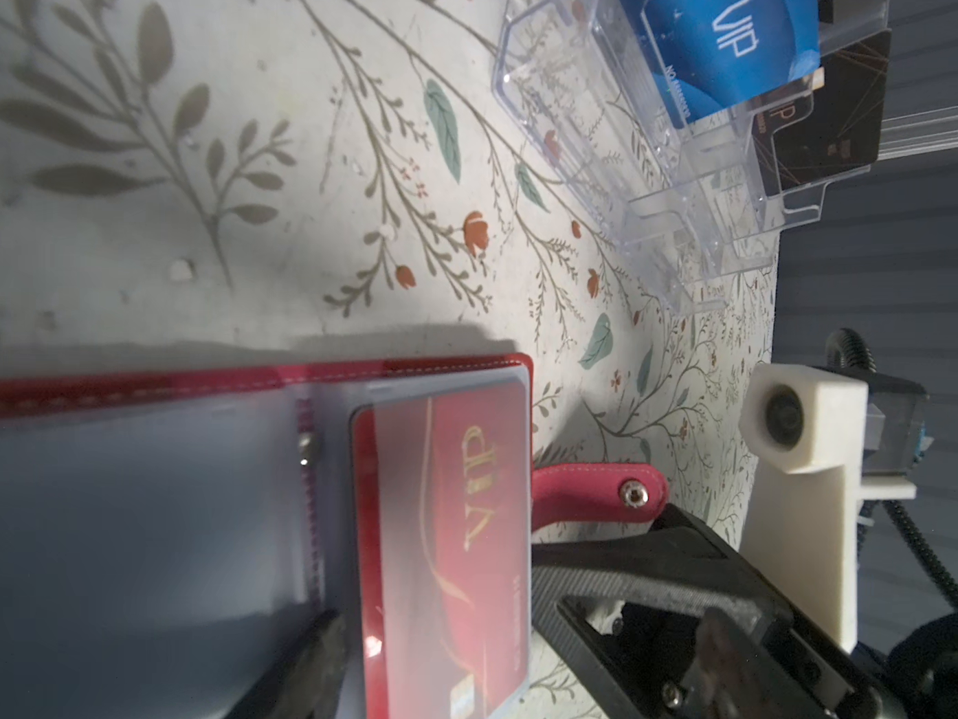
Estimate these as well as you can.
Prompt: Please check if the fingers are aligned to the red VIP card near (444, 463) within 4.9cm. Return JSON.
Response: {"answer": true}

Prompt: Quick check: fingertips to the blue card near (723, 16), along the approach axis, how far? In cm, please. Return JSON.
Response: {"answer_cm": 12.6}

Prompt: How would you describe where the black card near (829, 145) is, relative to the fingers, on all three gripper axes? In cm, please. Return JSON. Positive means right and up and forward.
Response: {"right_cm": 15.5, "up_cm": 7.8, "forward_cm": 19.2}

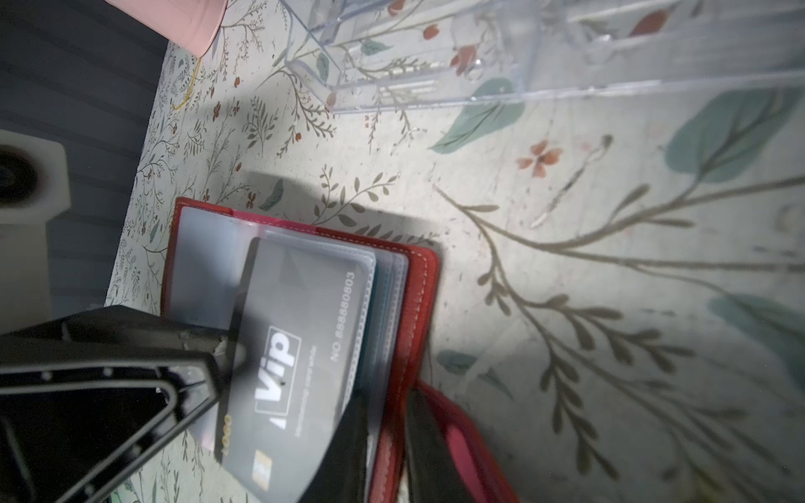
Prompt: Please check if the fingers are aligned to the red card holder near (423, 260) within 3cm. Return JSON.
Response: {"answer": false}

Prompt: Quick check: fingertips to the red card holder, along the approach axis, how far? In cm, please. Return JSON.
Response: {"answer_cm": 2.3}

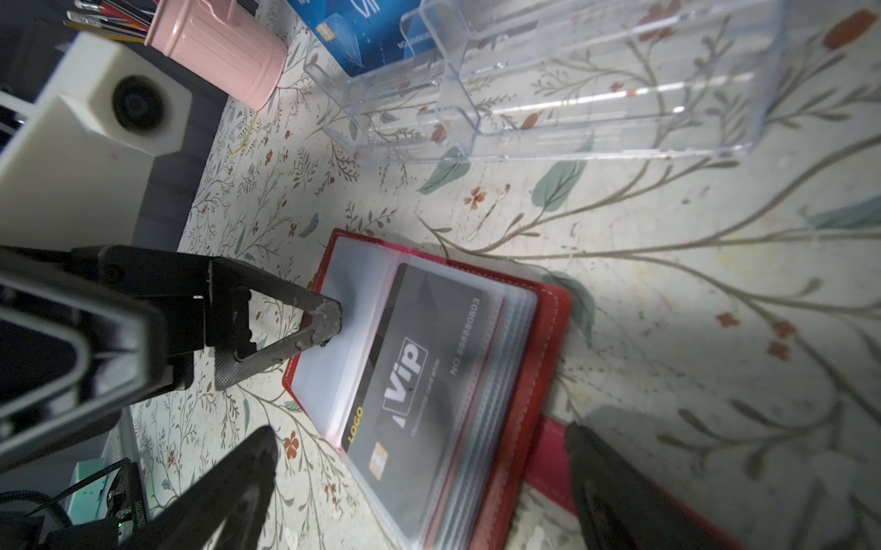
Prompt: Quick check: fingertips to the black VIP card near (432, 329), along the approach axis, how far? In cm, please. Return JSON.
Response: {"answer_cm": 3.7}

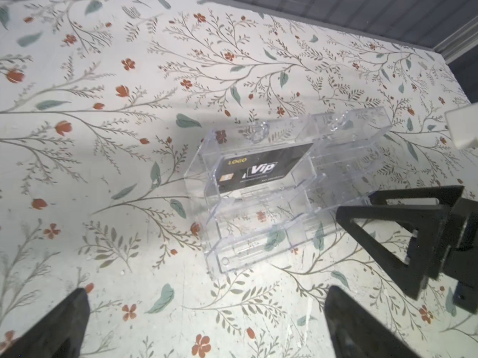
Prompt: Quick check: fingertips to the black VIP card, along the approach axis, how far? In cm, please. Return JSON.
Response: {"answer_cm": 13.6}

